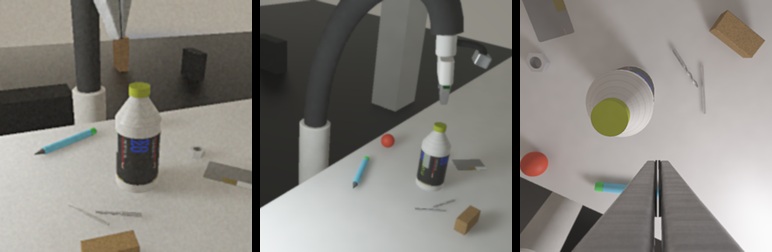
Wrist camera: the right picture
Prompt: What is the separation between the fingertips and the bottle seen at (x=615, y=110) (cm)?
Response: Roughly 7.8 cm

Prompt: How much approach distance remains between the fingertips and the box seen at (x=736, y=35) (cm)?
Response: Roughly 21.1 cm

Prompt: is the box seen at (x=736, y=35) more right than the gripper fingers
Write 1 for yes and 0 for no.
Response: 1

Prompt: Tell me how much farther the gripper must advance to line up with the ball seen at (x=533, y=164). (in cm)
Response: Roughly 18.2 cm

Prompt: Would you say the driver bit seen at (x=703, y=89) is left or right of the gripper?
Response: Right

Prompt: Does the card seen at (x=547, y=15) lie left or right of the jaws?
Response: Left

